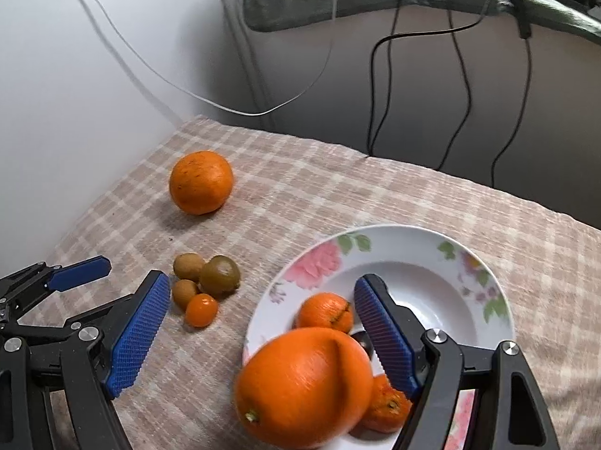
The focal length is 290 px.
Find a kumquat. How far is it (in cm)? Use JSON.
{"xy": [201, 309], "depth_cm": 21.1}
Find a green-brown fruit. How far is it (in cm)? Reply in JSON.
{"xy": [220, 275], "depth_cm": 22.5}
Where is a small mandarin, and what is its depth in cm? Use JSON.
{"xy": [326, 311], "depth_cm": 16.5}
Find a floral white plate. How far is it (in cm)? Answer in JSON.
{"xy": [486, 325], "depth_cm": 13.0}
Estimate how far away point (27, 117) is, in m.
0.285
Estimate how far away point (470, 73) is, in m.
0.270
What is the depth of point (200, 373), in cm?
18.6
